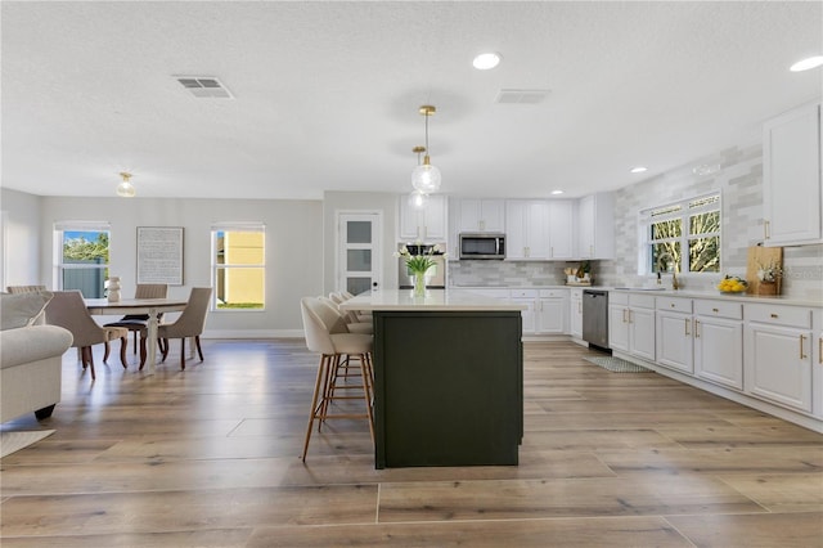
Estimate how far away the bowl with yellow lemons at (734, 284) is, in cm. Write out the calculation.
Endpoints: (718, 282), (747, 288)
Actual size ≈ 27.2 cm
Apparent size = √((747 − 718)² + (288 − 282)²) = 30 px
Focal length ≈ 400 px
Depth = focal length × actual size ÷ apparent size = 400 × 27.2 ÷ 30 = 362.7 cm
